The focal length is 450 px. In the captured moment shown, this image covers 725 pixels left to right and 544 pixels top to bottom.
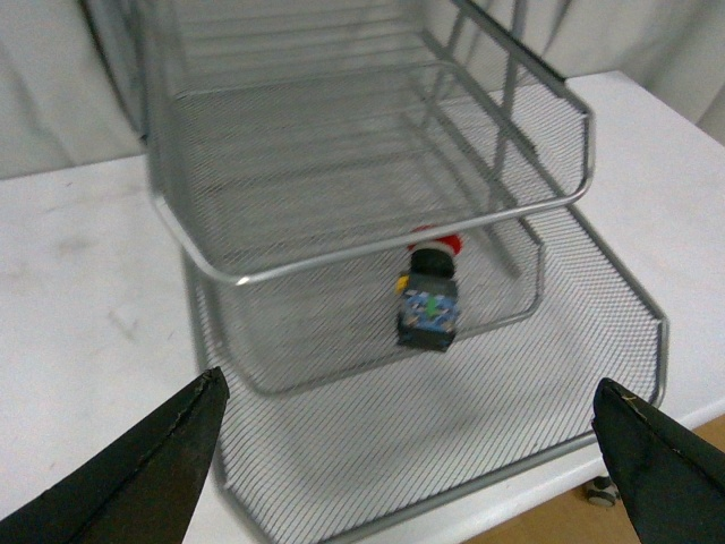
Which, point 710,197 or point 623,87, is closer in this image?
point 710,197

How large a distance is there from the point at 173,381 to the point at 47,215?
252 mm

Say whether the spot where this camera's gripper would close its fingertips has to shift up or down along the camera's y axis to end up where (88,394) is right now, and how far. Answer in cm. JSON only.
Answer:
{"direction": "down", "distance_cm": 6.9}

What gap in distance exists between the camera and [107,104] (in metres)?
0.442

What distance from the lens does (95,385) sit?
0.353 metres

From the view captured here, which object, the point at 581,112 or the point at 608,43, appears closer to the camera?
the point at 581,112

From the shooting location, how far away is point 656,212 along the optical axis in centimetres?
51.8

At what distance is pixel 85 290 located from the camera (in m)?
0.408

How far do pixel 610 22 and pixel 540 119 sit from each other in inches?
15.39

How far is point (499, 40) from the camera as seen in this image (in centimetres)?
35.2

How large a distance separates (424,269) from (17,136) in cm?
43.3

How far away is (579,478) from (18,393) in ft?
1.399

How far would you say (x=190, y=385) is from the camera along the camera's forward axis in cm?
9.0

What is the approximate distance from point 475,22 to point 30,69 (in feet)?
1.277

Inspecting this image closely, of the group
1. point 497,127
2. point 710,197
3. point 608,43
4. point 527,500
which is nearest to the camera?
point 527,500

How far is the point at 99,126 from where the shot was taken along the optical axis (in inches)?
18.03

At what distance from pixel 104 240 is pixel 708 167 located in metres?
0.723

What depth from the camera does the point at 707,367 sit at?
15.26 inches

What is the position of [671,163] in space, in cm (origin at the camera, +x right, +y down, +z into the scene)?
(39.9, -14.8, 57.7)

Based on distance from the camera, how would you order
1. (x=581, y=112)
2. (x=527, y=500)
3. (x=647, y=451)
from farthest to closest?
1. (x=527, y=500)
2. (x=581, y=112)
3. (x=647, y=451)

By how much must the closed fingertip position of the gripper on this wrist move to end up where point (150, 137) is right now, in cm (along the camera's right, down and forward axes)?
(-13.4, -10.4, 16.3)

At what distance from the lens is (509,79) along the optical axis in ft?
1.143

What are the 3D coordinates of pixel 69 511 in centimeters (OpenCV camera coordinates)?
(-4.0, 3.2, 6.1)

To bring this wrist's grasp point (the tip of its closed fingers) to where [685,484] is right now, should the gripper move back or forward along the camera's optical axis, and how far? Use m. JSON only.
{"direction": "back", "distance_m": 0.028}

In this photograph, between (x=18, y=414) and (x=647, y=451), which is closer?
(x=647, y=451)

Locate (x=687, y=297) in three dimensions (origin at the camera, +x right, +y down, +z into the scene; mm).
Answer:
(320, 19, 441)

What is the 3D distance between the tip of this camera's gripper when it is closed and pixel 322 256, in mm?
155
